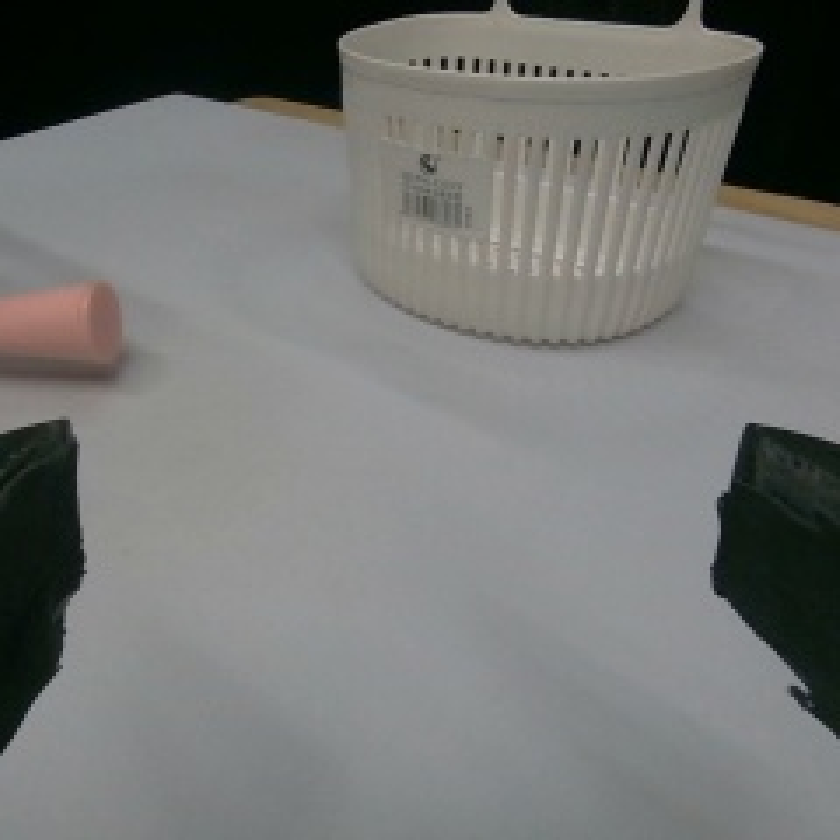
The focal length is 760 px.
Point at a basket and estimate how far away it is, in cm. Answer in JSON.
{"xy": [540, 131], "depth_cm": 24.9}
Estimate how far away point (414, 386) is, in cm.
28.3
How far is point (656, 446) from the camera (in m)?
0.25
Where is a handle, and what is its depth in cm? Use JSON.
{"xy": [57, 323], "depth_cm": 27.3}
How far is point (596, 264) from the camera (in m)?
0.28
